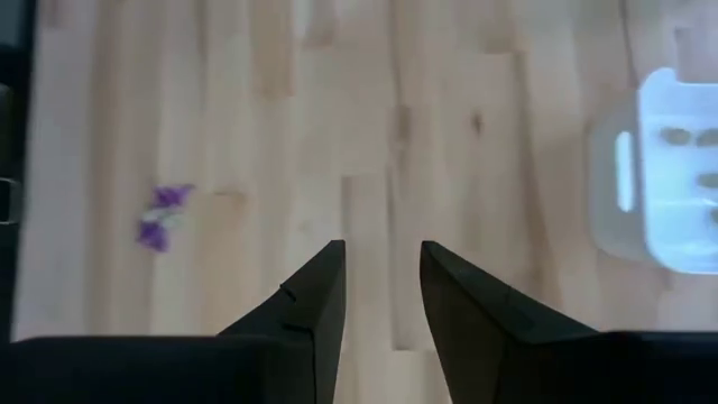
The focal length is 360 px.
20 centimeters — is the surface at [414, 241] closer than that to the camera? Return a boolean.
false
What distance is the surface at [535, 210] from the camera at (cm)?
31.7 centimeters
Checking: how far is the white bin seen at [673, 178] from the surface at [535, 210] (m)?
0.115 meters
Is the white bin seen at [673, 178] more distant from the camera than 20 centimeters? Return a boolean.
true
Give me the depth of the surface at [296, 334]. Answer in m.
0.058 meters
